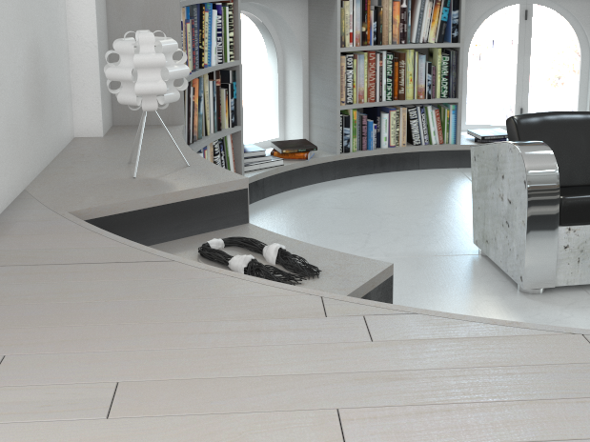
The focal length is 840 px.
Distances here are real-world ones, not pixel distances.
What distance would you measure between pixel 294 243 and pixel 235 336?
1.13m

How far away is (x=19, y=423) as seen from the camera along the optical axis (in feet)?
4.89

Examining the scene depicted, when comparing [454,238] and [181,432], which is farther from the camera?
[454,238]

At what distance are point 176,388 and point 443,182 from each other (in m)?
4.32

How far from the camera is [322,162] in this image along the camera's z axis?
5.69 m

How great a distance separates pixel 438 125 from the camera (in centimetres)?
600

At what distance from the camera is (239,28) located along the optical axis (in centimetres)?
485

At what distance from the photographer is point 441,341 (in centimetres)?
178

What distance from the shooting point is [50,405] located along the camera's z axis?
155cm

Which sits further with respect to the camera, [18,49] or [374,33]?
[374,33]

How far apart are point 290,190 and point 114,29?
1.92 m

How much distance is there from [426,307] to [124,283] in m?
1.89

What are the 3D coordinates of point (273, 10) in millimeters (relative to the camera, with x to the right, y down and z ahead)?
(-148, -1414, 5571)

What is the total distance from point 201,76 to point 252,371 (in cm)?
320

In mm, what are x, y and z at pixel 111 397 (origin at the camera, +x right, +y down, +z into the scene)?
(-331, 318, 1572)

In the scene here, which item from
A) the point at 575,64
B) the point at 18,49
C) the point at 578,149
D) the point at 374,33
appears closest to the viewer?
the point at 18,49

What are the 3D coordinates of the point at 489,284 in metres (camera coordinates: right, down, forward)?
(0.90, 0.29, 3.94)

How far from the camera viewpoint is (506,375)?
1.63 meters

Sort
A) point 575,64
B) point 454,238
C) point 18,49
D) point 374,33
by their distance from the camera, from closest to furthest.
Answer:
point 18,49 → point 454,238 → point 374,33 → point 575,64

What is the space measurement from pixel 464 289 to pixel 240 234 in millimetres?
1330

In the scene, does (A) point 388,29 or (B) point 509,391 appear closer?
(B) point 509,391

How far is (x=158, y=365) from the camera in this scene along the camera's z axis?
5.54 ft

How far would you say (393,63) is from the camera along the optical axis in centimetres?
578
